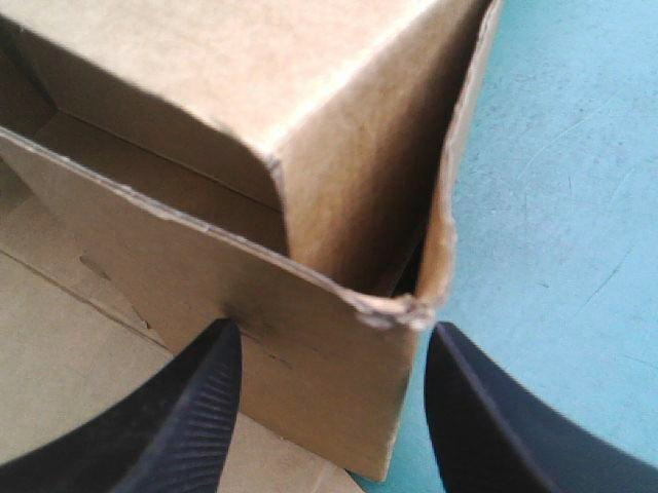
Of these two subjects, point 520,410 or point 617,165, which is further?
point 617,165

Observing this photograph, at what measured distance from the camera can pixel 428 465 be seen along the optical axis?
0.232 meters

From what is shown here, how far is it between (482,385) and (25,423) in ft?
0.832

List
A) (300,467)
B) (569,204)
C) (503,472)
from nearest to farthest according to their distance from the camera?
(503,472) < (300,467) < (569,204)

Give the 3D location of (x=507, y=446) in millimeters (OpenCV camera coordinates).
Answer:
(25, 32, 73)

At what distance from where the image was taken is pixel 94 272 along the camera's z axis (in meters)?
0.291

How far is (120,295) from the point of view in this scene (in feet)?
0.928

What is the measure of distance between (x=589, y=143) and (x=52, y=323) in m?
0.323

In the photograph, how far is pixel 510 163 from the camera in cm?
30.4

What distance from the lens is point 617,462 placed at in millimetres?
68

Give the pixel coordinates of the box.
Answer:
(355, 370)

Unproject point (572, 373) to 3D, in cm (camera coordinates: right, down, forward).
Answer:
(11.7, 7.3, 24.7)

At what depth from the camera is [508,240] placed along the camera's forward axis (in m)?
0.282

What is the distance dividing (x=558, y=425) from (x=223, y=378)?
0.062 m

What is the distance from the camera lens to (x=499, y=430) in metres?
0.077

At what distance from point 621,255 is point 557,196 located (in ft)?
0.147

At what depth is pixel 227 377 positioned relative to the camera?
10.7 cm

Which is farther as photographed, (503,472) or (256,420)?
(256,420)
